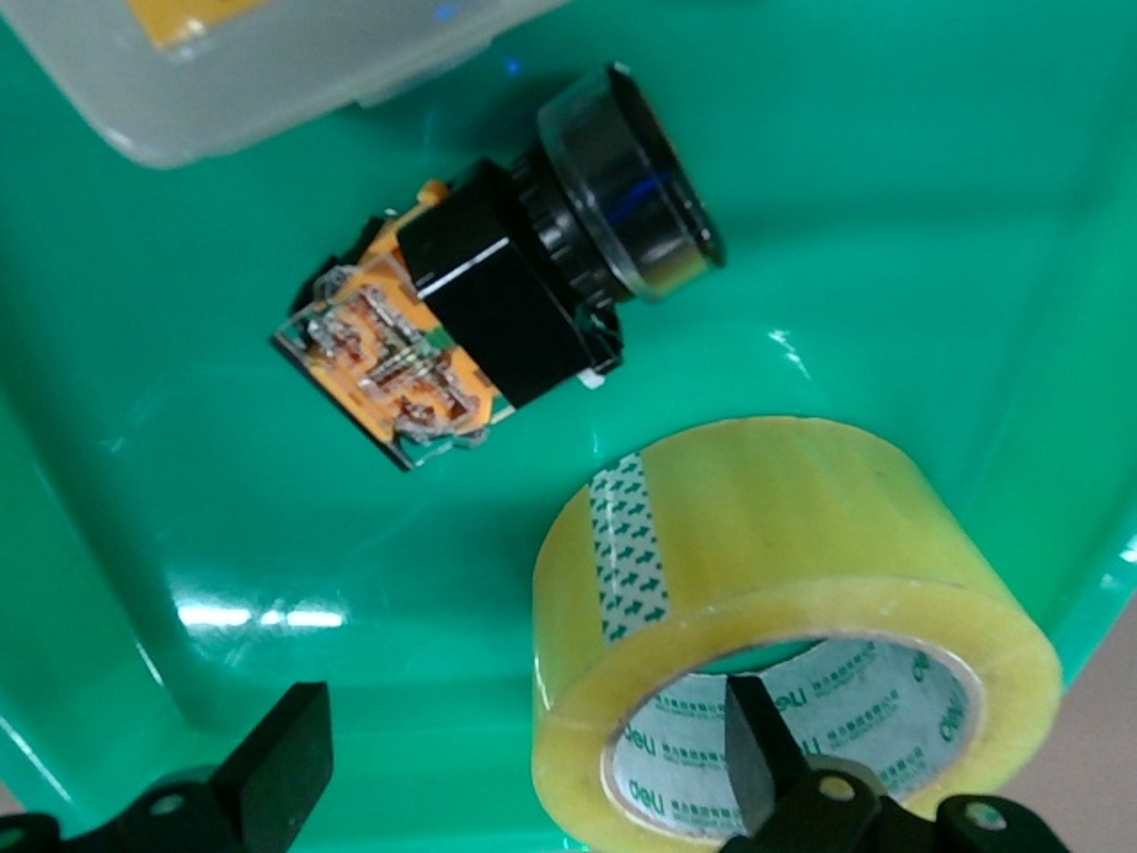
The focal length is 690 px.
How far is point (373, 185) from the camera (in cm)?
11.8
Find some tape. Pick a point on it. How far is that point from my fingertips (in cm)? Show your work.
Where the fingertips would meet: at (530, 694), depth ~ 16.4 cm
Tape: at (784, 550), depth ~ 12.6 cm
Ahead = object depth - fingertip depth = 12.6 - 16.4 = -3.8 cm
Right of the fingertips ~ 4.9 cm
Down from the fingertips ~ -4.1 cm
Total distance = sqrt(ahead**2 + right**2 + down**2) = sqrt((-3.8)**2 + 4.9**2 + (-4.1)**2) = 7.4 cm
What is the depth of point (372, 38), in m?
0.067
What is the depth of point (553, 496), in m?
0.162
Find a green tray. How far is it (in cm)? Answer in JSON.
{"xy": [914, 169], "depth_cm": 12.1}
